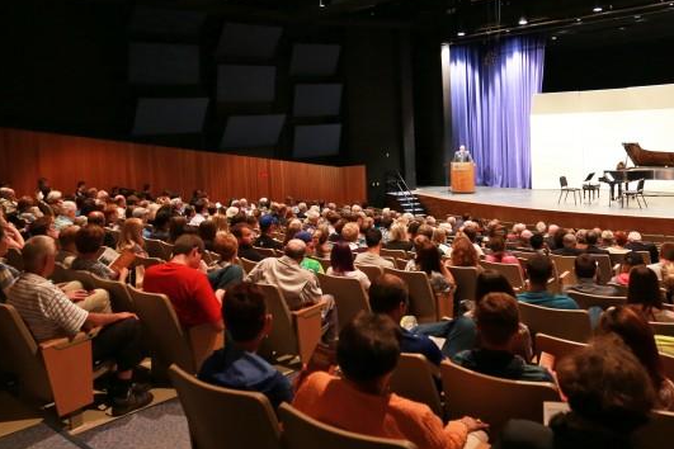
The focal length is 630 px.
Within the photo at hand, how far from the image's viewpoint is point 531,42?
17628 mm

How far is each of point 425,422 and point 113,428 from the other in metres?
2.27

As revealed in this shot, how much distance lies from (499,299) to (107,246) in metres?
4.69

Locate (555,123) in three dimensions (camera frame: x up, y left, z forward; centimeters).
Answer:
(290, -617, 1812)

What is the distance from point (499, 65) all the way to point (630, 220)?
7.65 meters

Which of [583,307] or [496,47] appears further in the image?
[496,47]

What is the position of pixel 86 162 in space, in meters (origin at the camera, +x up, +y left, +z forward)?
(1.23, 5.00, 12.31)

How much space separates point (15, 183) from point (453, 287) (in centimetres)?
939

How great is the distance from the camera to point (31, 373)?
378 centimetres

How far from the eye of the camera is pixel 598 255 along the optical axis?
7414 mm

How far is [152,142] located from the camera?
14175mm

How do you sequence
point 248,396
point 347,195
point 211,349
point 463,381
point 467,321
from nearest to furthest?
point 248,396 < point 463,381 < point 467,321 < point 211,349 < point 347,195

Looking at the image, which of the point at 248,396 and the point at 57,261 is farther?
the point at 57,261

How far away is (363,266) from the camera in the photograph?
5319 mm

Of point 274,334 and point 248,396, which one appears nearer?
point 248,396

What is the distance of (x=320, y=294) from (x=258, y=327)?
2126 mm

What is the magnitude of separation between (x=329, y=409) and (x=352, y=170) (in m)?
14.6

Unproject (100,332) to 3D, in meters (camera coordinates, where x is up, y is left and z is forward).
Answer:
(-0.67, 1.47, 3.94)

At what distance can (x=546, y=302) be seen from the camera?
417cm

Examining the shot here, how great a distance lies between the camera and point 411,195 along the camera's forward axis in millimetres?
17168

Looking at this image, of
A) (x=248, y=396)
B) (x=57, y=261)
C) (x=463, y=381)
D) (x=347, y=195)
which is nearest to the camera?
(x=248, y=396)

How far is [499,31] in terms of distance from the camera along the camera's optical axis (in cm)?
1585

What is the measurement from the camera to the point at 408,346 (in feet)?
9.94
